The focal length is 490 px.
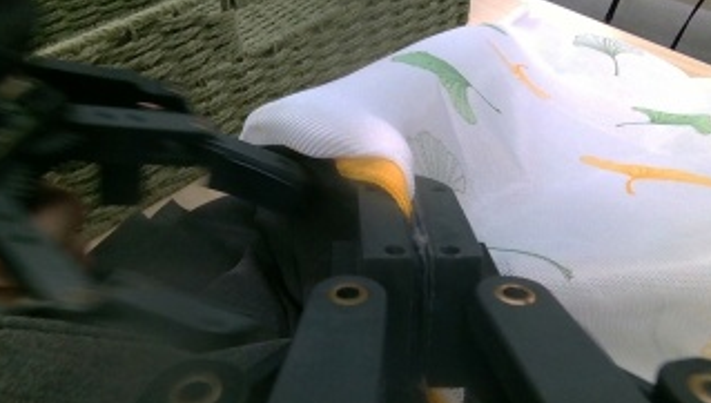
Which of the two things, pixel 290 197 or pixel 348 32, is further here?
pixel 348 32

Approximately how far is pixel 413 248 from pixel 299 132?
0.228ft

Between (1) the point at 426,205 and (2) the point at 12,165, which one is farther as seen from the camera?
(2) the point at 12,165

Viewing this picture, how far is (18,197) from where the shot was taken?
144mm

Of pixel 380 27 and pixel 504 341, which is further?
pixel 380 27

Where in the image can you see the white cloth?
(578, 143)

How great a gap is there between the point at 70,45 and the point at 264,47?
0.116 m

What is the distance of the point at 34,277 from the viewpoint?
124 mm

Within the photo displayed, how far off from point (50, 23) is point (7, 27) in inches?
15.31

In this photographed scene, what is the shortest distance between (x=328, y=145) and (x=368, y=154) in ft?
0.053

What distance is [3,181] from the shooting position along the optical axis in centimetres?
14.3

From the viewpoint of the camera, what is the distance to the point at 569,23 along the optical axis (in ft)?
1.454

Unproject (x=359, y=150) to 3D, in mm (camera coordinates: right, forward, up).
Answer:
(1, 119, 13)

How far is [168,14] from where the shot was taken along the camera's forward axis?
0.865 ft

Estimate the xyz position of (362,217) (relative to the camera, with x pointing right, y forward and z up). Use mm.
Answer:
(1, 91, -3)

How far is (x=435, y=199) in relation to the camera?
3.94 inches

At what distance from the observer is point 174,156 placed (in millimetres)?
181

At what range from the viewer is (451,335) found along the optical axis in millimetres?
80
